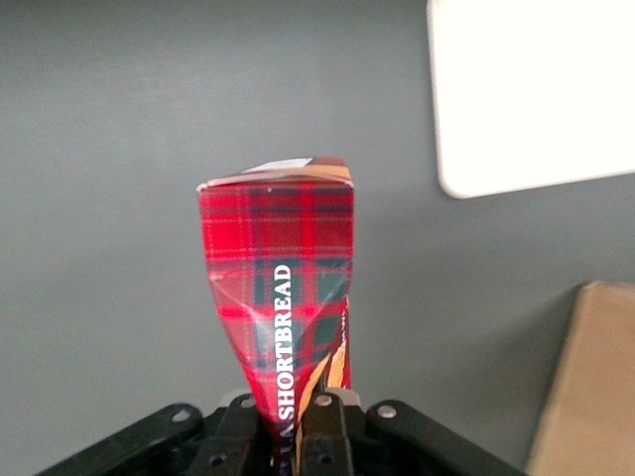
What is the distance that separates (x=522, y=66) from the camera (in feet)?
1.57

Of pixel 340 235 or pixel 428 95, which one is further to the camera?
pixel 428 95

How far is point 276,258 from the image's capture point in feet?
0.34

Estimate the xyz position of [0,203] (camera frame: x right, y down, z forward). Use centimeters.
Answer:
(-40.3, -5.0, 48.3)

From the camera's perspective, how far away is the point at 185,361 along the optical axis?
1.808ft

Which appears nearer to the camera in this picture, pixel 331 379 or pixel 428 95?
pixel 331 379

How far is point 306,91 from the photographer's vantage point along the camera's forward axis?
1.550ft

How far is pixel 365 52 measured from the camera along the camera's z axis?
0.47 m

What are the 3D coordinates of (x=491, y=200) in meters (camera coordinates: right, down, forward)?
(0.232, -0.057, 0.519)

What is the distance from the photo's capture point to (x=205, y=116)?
1.551 feet

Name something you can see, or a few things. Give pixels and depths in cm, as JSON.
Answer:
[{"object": "red cookie box", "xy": [279, 308], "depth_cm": 10.3}]

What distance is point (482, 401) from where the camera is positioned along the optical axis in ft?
1.96

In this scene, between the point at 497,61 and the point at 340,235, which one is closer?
the point at 340,235

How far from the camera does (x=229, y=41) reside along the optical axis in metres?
0.45

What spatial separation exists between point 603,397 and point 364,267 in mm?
359

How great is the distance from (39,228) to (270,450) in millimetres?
518

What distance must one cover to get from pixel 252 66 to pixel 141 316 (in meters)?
0.36

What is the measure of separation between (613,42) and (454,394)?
521 mm
